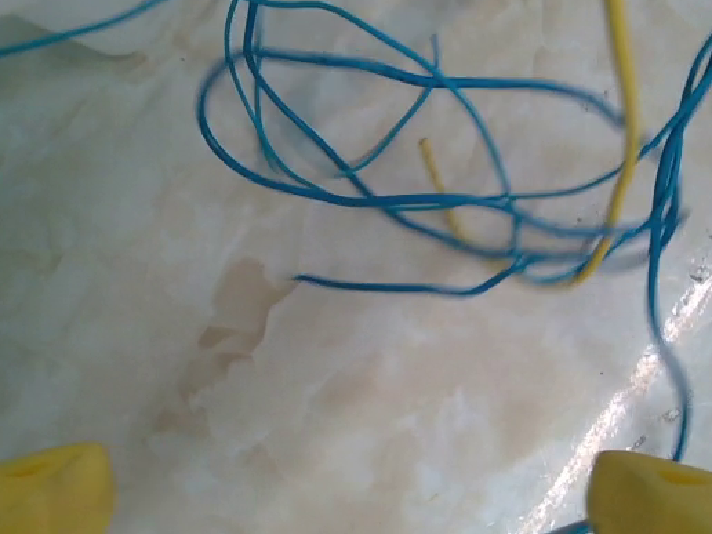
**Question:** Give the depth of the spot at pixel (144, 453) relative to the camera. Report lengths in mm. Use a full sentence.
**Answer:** The estimated depth of the spot at pixel (144, 453) from the camera is 203 millimeters.

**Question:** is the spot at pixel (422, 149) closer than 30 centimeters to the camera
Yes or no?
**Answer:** Yes.

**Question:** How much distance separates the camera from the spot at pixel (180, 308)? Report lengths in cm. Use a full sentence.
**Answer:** The spot at pixel (180, 308) is at a depth of 21 centimeters.

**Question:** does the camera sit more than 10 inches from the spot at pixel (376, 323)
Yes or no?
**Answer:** No.

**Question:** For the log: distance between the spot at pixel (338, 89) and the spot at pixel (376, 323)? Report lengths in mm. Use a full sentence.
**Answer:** The segment joining the spot at pixel (338, 89) and the spot at pixel (376, 323) has a length of 94 millimeters.

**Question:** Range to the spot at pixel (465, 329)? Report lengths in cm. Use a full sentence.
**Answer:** From the lens, the spot at pixel (465, 329) is about 21 centimeters away.

